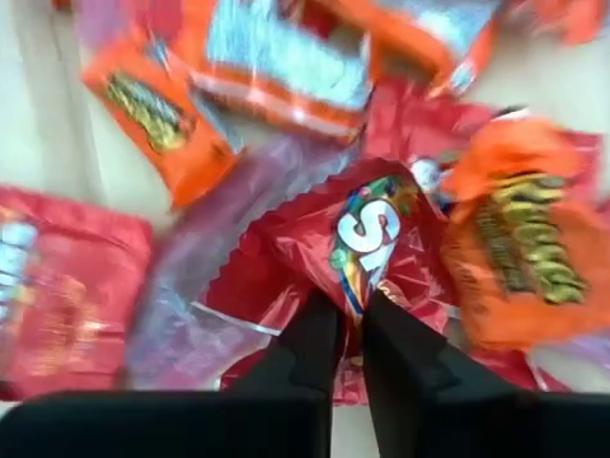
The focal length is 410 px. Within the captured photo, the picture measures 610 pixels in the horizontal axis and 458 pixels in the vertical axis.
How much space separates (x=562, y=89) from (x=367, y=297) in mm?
114

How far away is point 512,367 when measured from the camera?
0.414 feet

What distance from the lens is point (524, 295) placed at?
114 millimetres

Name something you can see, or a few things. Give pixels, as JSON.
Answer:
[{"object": "red packet", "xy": [352, 242]}]

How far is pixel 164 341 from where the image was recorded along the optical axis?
143 millimetres

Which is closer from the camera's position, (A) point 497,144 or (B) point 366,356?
(B) point 366,356

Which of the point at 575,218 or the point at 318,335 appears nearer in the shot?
the point at 318,335

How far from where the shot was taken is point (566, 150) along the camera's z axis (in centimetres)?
11.1

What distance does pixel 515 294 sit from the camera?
115 millimetres

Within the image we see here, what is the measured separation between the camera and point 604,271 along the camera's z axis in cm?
10.8

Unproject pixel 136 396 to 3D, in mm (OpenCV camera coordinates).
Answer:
(-14, 14, 35)

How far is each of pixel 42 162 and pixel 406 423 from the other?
154mm

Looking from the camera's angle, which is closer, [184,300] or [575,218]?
[575,218]

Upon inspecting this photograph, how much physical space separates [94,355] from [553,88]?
184 mm

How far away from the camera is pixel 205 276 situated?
0.141 metres

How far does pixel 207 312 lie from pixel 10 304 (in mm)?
65

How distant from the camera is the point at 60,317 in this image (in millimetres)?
136

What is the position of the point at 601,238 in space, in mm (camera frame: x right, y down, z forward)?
(80, 3, 108)
